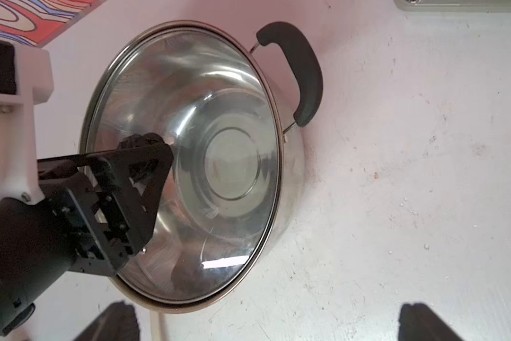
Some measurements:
1. Robot self-check: advance 20 cm in gripper direction; still short of the lid?
Yes.
2. Give me the side offset to the lid, measured from the fingertips. Roughly is fine.
To be in line with the lid, the fingertips should slide 12 cm to the left.
